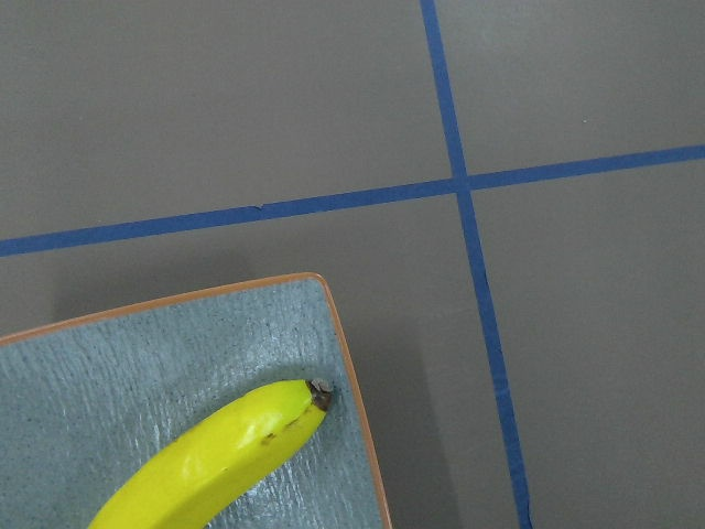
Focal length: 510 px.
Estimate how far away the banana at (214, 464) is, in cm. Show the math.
True size ≈ 3.9 cm
Edge pixels: (188, 431), (239, 495)
Size in pixels = √((239 - 188)² + (495 - 431)²) = 82 px
Depth = focal length × true size / size in pixels = 510 × 3.9 / 82 = 24.3 cm
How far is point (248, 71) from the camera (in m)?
0.34
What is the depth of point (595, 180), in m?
0.36
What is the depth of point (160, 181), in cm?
32.5
